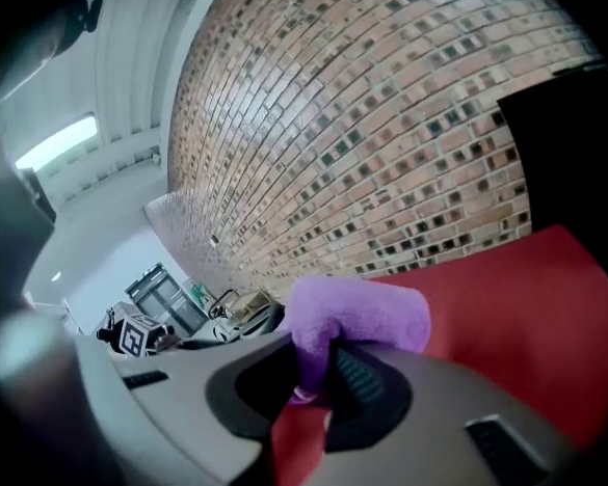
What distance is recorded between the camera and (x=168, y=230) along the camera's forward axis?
304.3 cm

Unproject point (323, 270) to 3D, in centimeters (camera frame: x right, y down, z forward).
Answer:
(12.5, 17.6, 97.9)

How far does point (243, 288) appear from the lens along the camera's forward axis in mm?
2061

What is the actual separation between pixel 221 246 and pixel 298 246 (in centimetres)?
111.4

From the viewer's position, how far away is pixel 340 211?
2.270 feet

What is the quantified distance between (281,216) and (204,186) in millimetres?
843

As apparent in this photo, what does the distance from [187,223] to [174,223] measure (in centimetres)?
88.6

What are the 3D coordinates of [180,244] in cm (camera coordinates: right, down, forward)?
(-276.2, 1.3, 301.4)

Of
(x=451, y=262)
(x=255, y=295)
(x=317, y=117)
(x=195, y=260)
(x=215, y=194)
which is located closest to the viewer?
(x=451, y=262)

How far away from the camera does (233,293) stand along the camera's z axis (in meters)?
2.171

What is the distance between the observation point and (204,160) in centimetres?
100.4

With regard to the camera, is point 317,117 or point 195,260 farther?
point 195,260

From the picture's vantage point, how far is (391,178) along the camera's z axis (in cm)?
50.2

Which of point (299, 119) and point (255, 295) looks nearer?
point (299, 119)

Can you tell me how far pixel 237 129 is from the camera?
71.6 cm

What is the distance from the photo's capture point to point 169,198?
189.0cm

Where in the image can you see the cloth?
[361, 313]

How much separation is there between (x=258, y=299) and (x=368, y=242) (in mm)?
1368
